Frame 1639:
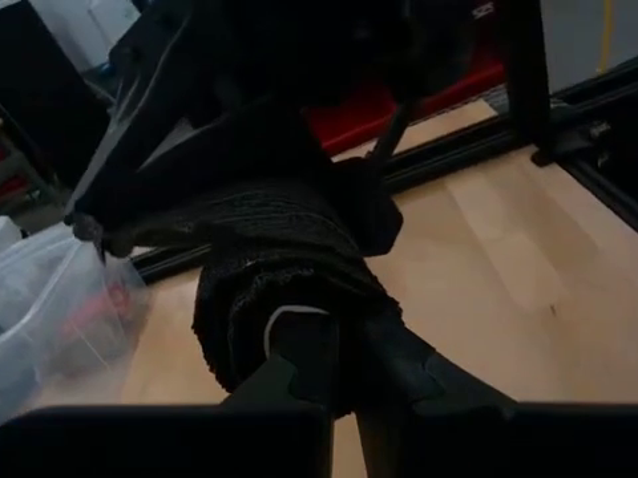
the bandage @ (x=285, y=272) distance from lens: 10.2 cm
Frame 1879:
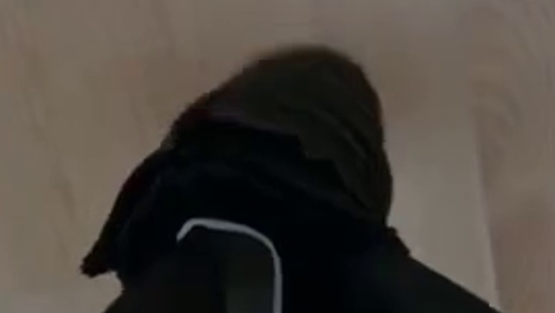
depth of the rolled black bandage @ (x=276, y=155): 11.0 cm
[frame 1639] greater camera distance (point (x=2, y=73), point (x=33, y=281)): point (x=2, y=73)
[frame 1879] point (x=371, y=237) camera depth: 10.2 cm
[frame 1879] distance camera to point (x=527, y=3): 20.6 cm
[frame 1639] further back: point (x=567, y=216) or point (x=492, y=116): point (x=492, y=116)
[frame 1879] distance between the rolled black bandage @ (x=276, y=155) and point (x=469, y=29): 11.9 cm
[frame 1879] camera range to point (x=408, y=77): 20.9 cm
